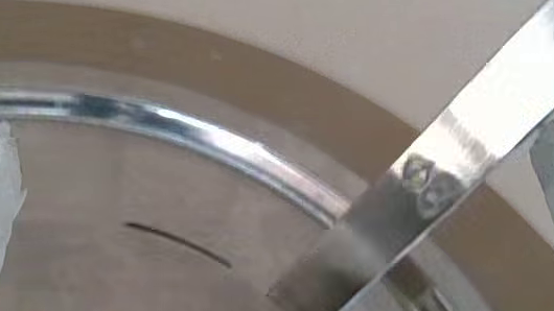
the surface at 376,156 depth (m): 0.212
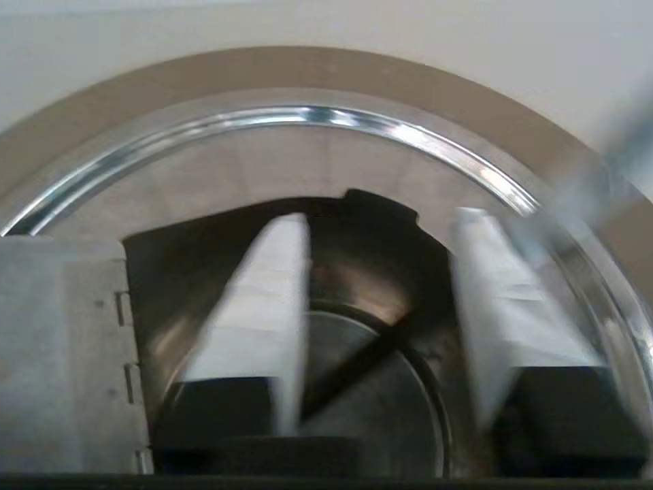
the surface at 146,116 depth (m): 0.199
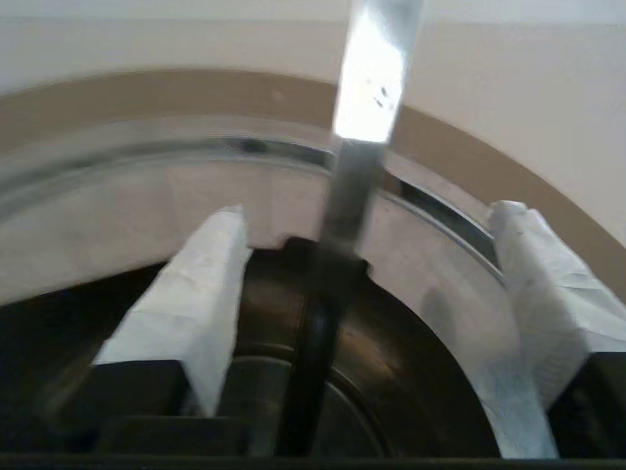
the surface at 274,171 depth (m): 0.171
